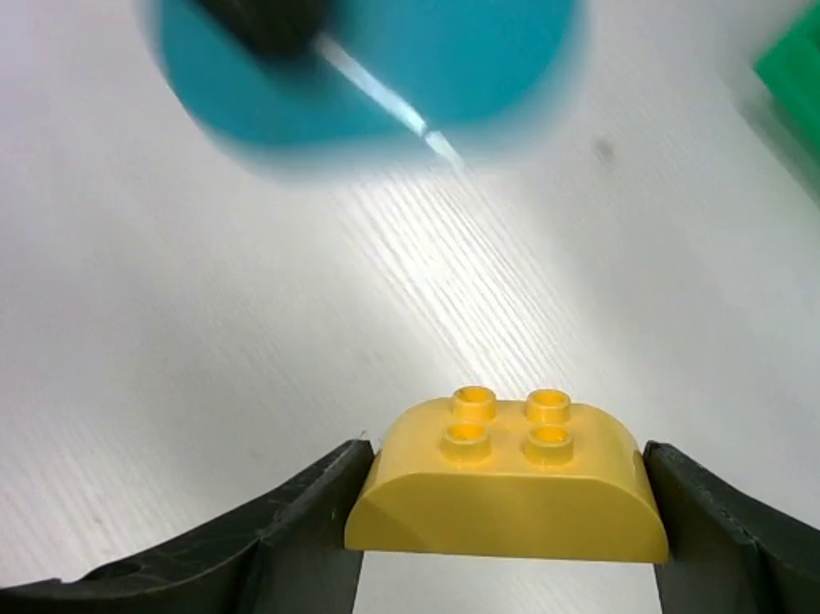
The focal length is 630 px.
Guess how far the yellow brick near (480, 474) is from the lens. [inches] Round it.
5 in

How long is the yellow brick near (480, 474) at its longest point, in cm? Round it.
5 cm

